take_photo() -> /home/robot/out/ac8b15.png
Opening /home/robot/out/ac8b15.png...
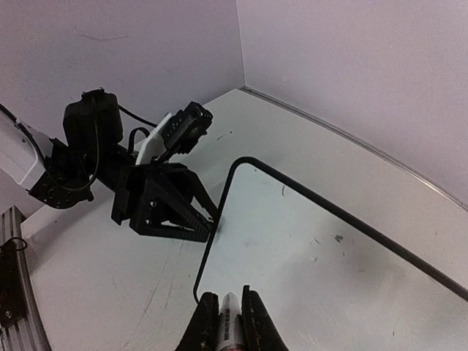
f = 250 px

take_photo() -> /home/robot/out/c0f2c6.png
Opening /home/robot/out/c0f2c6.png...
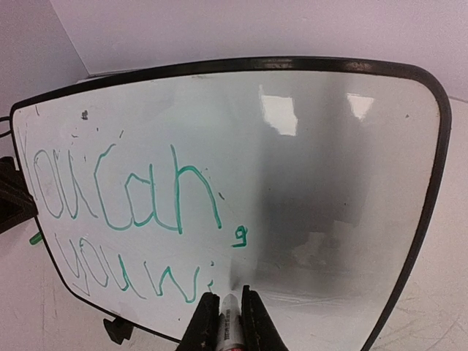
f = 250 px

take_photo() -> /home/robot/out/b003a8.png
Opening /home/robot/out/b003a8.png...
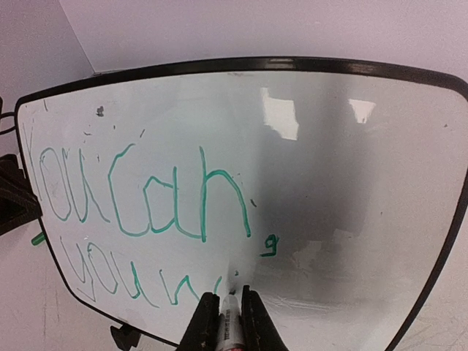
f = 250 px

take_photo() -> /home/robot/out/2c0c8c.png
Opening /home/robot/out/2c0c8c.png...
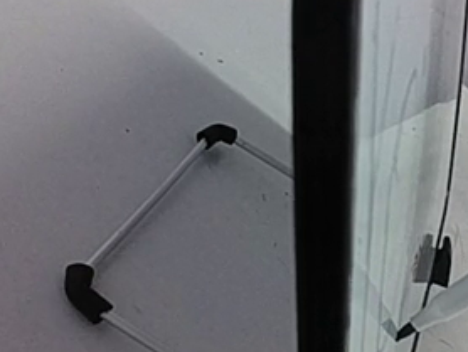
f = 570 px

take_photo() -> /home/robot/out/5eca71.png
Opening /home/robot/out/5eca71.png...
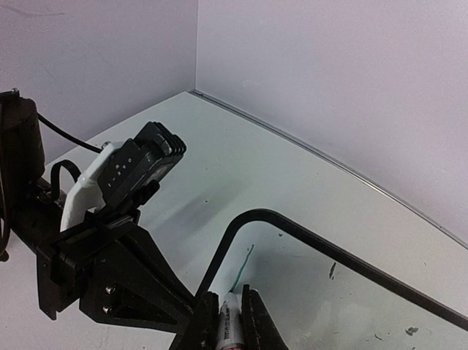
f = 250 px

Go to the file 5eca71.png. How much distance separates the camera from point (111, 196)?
5.3 inches.
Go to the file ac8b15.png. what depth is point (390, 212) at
14.8 inches.
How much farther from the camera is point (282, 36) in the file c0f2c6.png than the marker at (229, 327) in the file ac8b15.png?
13.3 inches.
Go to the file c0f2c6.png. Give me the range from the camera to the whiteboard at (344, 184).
3.8 inches.
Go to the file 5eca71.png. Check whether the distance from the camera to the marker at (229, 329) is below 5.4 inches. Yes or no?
Yes.
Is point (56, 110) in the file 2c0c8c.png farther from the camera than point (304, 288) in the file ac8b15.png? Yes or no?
Yes.
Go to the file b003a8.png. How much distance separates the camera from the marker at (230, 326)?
2.7 inches.
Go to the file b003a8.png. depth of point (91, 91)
4.6 inches.
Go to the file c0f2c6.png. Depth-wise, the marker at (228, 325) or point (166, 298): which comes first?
The marker at (228, 325).
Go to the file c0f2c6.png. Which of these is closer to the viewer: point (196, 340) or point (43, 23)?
Point (196, 340).
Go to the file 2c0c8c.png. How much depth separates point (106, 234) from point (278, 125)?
5.6 inches.
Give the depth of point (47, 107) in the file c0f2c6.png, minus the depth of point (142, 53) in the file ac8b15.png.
-14.8 inches.
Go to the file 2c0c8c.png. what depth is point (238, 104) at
15.4 inches.
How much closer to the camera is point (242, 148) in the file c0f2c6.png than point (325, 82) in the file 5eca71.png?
12.8 inches.
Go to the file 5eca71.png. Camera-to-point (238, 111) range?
23.5 inches.
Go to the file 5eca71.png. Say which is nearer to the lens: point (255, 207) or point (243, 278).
Point (243, 278).
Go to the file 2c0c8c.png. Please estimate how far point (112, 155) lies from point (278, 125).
5.6 inches.
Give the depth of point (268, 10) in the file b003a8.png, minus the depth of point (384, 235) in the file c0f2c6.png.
10.9 inches.
